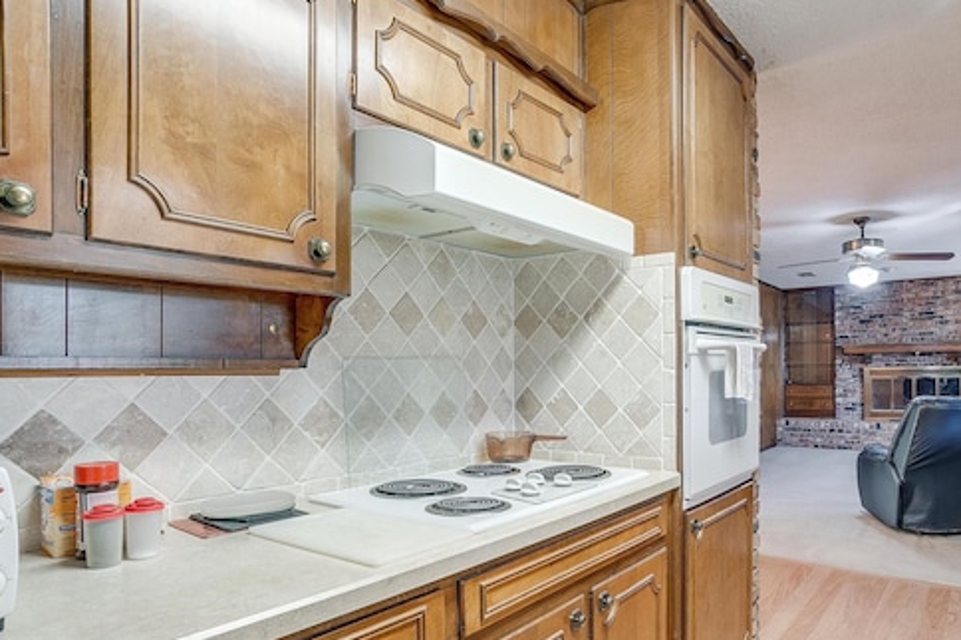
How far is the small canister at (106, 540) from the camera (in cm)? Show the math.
Edge pixels: (102, 503), (102, 569)
True size ≈ 11.0 cm
Size in pixels = 569 - 503 = 66 px
Focal length ≈ 640 px
Distance = focal length × true size / size in pixels = 640 × 11.0 / 66 = 106.7 cm
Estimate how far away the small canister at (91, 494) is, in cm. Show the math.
Edge pixels: (85, 462), (85, 557)
True size ≈ 17.0 cm
Size in pixels = 557 - 462 = 95 px
Distance = focal length × true size / size in pixels = 640 × 17.0 / 95 = 114.5 cm
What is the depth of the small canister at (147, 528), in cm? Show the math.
Edge pixels: (144, 496), (144, 559)
True size ≈ 11.2 cm
Size in pixels = 559 - 496 = 63 px
Distance = focal length × true size / size in pixels = 640 × 11.2 / 63 = 113.8 cm
